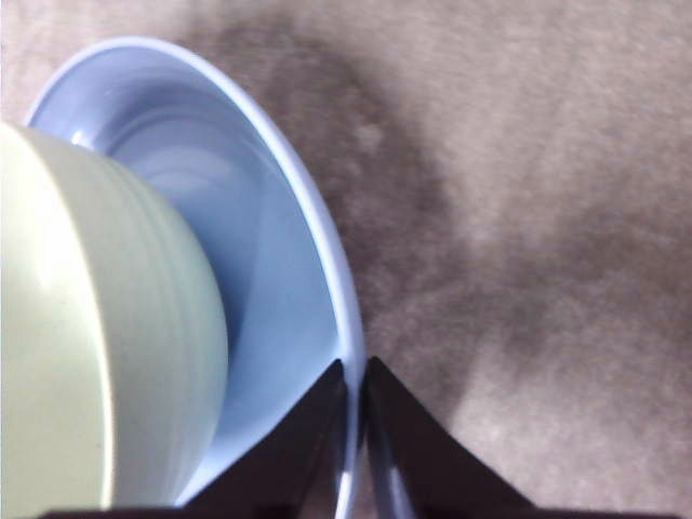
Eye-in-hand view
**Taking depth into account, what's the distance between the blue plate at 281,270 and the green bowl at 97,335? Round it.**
6 cm.

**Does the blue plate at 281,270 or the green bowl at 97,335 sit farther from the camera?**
The blue plate.

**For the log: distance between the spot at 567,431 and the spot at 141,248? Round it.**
11 cm.

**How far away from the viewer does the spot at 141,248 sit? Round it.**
12 cm.

